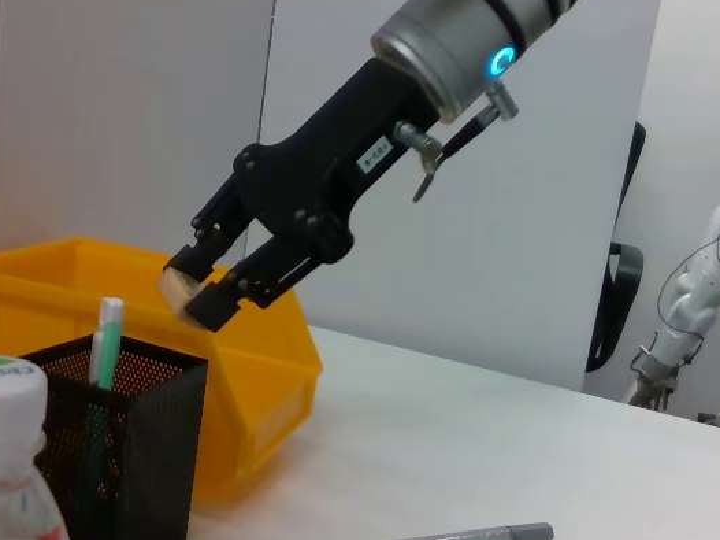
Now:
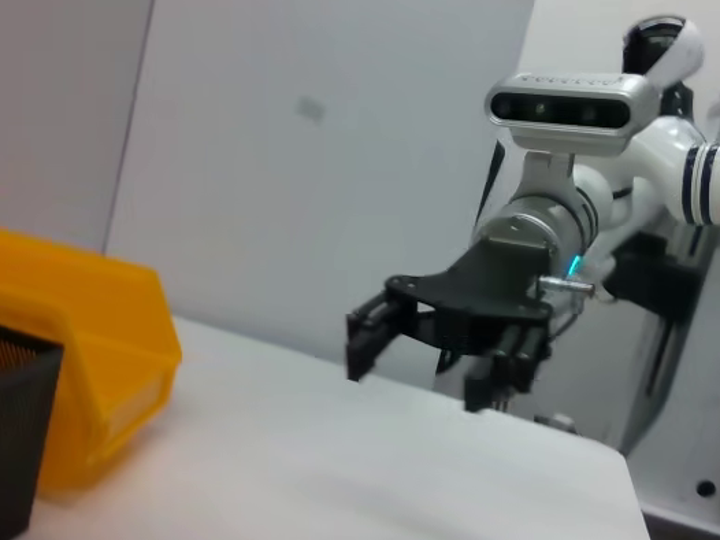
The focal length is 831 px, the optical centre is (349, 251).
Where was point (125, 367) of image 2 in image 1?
[268, 380]
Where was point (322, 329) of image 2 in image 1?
[460, 333]
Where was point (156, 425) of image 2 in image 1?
[302, 436]
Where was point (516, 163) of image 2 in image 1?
[657, 146]
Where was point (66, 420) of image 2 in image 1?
[215, 433]
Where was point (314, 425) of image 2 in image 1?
[460, 431]
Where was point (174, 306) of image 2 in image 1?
[312, 316]
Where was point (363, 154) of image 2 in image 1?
[492, 149]
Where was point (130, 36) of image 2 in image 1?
[253, 55]
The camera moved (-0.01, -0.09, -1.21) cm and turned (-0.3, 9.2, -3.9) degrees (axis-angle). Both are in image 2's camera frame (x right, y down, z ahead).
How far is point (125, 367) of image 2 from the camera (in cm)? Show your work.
In image 1: (268, 380)
Lens distortion: small
Without the rotation = (268, 380) rotated by (0.3, -9.2, 3.9) degrees = (121, 369)
Disparity in x = 121 - 125 = -4 px, too small to triangulate
Depth by eye ≈ 60.0 cm
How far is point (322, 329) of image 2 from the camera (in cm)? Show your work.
In image 1: (460, 333)
Lens distortion: small
Without the rotation = (460, 333) rotated by (0.3, -9.2, 3.9) degrees = (320, 331)
Disparity in x = 320 - 322 = -2 px, too small to triangulate
Depth by eye ≈ 93.2 cm
